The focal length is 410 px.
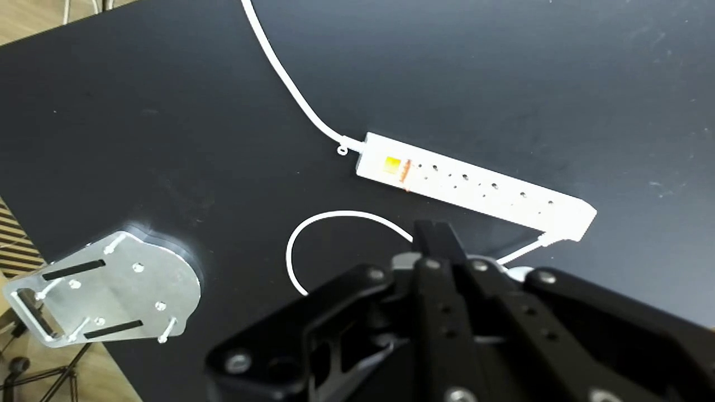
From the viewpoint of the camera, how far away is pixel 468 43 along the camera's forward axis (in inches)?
19.34

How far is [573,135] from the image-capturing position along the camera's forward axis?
1.774 ft

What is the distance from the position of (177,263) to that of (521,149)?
50.3 centimetres

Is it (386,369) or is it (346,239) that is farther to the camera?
(346,239)

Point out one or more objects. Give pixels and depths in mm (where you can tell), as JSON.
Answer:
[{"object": "metallic plate", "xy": [120, 296], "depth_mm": 607}, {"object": "dark bench", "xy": [167, 139], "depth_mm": 530}, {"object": "white plug", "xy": [553, 239], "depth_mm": 554}, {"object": "thick white cord", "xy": [294, 92]}]

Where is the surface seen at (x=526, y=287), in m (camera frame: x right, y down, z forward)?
(0.050, 0.026, 0.123)

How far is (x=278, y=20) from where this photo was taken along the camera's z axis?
18.76 inches

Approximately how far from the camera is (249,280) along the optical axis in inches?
24.49

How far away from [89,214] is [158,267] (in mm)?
118

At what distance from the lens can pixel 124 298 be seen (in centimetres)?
60.9

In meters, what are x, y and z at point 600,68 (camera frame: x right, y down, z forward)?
(0.297, -0.167, 0.506)

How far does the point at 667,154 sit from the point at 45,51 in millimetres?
800

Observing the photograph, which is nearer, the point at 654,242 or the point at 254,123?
the point at 254,123

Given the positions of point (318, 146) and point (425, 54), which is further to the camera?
point (318, 146)

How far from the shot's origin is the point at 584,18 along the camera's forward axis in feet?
1.59

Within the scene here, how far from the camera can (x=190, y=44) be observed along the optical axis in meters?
0.48

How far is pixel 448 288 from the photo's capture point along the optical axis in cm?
11.1

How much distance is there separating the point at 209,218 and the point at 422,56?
1.178ft
